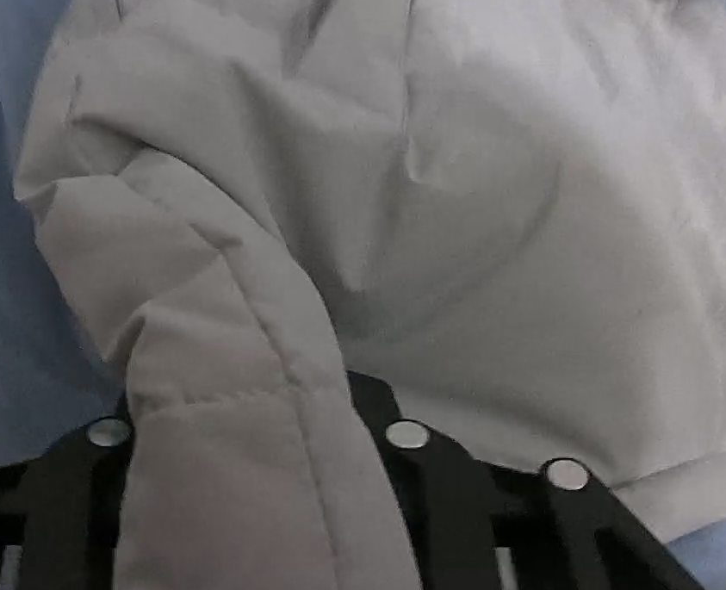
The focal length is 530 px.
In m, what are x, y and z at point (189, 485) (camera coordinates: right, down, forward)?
(-0.023, 0.027, 0.069)

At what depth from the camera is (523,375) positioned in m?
0.146

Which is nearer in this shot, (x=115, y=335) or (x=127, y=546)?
(x=127, y=546)

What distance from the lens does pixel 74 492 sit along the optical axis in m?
0.064

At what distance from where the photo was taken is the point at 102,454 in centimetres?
7.3

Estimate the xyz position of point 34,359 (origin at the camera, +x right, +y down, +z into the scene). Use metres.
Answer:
(-0.107, 0.025, 0.152)

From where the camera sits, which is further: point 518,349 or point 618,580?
point 518,349

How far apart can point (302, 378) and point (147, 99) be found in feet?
0.271

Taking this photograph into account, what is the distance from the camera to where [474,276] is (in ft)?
0.477

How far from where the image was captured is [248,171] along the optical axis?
0.125 m

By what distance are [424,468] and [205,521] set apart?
33 mm

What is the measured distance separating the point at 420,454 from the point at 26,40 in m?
0.265

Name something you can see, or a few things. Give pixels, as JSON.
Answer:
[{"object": "pale grey padded jacket", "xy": [472, 135]}]

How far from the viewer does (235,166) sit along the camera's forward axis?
12.1 centimetres

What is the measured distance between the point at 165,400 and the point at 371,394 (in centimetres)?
3.6

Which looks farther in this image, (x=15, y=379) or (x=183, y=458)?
(x=15, y=379)

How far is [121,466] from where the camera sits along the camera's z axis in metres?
0.076

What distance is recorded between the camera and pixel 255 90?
0.432 ft
